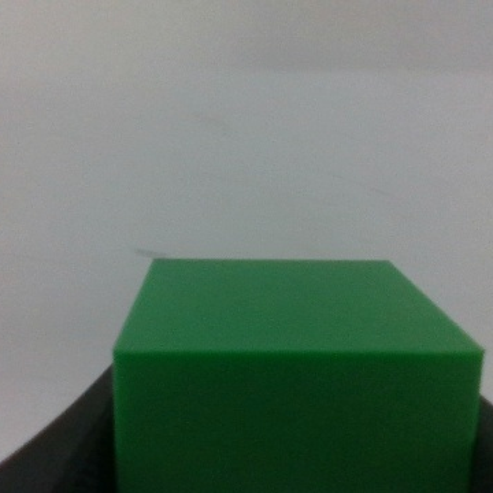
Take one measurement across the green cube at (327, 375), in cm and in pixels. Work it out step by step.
Real size ≈ 6.2 cm
Edge pixels: (114, 375), (481, 375)
Size in the image = 481 - 114 = 367 px
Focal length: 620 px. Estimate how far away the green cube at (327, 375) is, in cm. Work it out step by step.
Depth = focal length × real size / size in the image = 620 × 6.2 / 367 = 10.5 cm
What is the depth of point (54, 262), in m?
0.26
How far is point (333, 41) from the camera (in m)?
0.26
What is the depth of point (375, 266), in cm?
19.2
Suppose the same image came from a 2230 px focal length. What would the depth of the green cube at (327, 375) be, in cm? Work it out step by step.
Depth = focal length × real size / size in the image = 2230 × 6.2 / 367 = 37.7 cm
